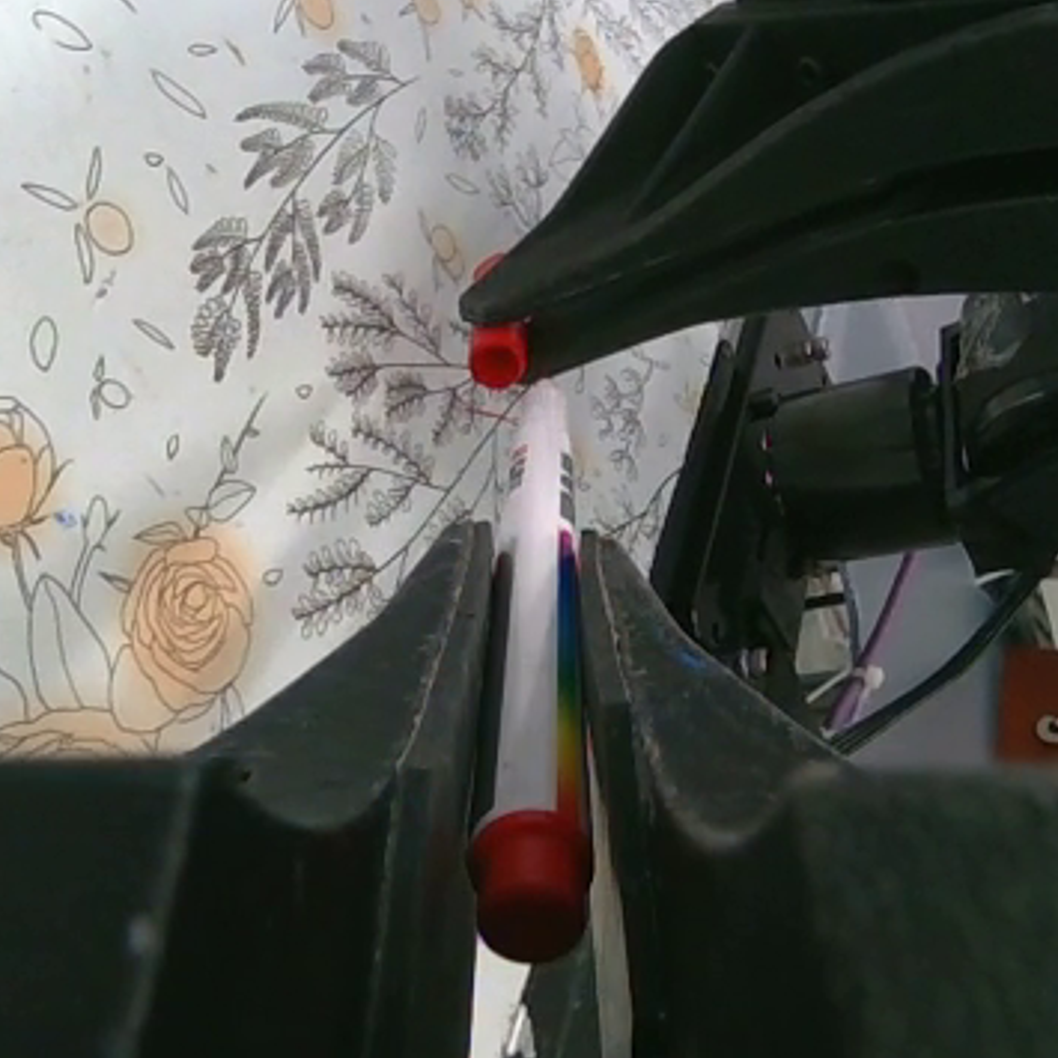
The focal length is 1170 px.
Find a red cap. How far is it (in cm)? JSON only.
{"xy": [531, 865], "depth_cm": 8.9}
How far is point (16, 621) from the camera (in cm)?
16.2
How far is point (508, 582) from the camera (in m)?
0.134
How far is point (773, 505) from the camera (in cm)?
39.6
